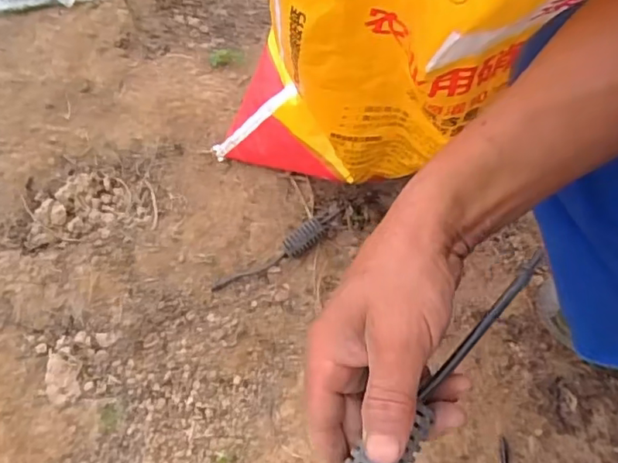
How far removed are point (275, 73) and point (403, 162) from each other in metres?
0.202

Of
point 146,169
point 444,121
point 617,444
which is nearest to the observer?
point 444,121

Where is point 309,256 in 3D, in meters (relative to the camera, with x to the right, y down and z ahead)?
(0.001, 0.033, 0.737)

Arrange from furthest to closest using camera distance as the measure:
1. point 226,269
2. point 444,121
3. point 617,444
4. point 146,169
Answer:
point 146,169
point 226,269
point 617,444
point 444,121

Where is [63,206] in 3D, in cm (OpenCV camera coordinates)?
(-36.0, -3.7, 82.4)

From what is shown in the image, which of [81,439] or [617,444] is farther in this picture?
[81,439]

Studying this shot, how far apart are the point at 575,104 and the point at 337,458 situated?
8.63 inches

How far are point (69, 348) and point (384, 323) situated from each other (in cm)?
58.5

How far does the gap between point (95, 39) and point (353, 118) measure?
1.776 ft

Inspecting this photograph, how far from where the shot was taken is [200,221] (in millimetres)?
786

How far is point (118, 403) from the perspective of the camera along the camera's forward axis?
27.37 inches

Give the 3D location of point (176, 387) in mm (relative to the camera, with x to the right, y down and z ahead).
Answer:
(-164, 193, 697)

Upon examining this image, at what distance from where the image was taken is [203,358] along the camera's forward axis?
708 millimetres

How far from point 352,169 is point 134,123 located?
1.247ft

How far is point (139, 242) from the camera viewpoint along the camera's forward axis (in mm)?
788

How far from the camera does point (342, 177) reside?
2.293 feet

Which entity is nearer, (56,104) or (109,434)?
(109,434)

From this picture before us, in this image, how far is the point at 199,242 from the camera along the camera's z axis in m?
0.774

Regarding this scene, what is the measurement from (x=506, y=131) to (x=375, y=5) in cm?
19.3

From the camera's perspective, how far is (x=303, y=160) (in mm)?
733

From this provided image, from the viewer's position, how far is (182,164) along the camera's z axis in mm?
821

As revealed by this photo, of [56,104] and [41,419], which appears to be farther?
[56,104]

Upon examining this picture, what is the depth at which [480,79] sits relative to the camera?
0.464 meters
